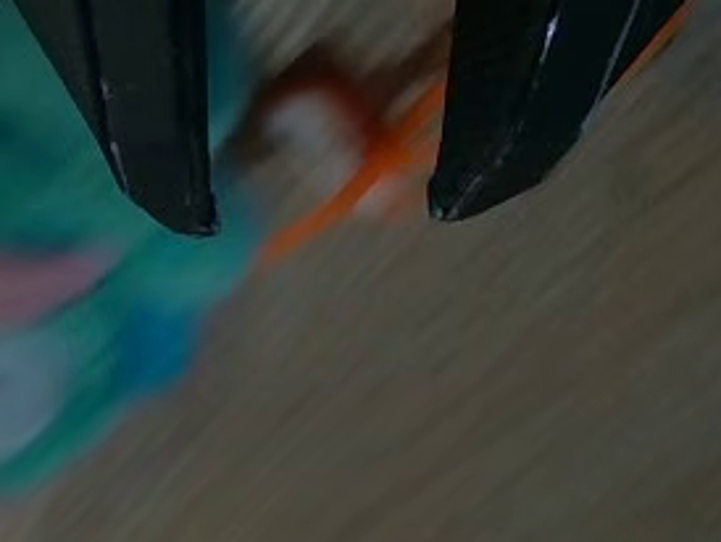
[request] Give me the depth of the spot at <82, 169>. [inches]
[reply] 4.9 inches
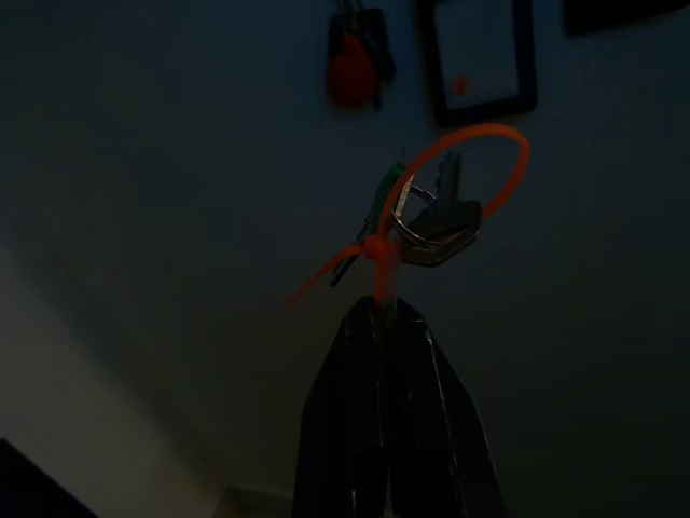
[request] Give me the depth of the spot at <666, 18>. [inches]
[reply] 9.9 inches
